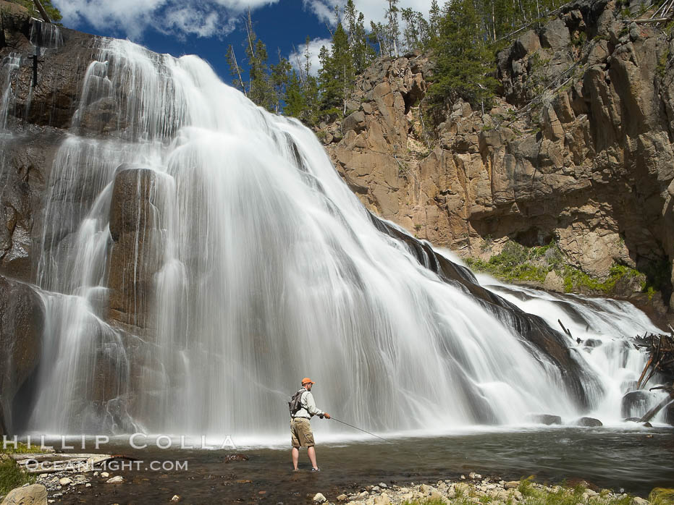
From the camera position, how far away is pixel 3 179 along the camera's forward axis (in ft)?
48.7

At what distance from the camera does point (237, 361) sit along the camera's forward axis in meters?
12.6

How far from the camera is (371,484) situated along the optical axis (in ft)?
22.7

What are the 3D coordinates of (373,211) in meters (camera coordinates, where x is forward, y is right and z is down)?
(29.19, 2.09, -2.33)

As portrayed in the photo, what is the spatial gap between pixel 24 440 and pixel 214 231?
22.4 ft

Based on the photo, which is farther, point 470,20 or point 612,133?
point 470,20

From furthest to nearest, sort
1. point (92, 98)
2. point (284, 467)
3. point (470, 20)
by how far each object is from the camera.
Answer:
point (470, 20) > point (92, 98) > point (284, 467)

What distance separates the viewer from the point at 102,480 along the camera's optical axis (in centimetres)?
704

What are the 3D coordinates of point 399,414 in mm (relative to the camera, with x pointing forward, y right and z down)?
(12751, 1543, 4039)

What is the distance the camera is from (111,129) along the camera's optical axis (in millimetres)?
19074

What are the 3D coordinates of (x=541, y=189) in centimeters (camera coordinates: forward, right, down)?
(2586, 1026, -314)

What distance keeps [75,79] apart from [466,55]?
78.7 ft

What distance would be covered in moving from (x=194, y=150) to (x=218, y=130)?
15.7ft

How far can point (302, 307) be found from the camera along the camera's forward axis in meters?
13.6

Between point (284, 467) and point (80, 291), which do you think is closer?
point (284, 467)

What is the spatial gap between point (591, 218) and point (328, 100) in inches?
873

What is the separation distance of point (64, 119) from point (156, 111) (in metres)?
3.35

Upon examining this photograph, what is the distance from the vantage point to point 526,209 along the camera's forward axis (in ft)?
88.6

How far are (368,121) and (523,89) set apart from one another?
9.84m

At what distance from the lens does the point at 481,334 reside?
50.5ft

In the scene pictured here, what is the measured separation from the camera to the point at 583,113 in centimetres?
2439

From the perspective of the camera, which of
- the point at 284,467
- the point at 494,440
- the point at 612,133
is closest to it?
the point at 284,467

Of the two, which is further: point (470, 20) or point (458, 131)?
point (470, 20)
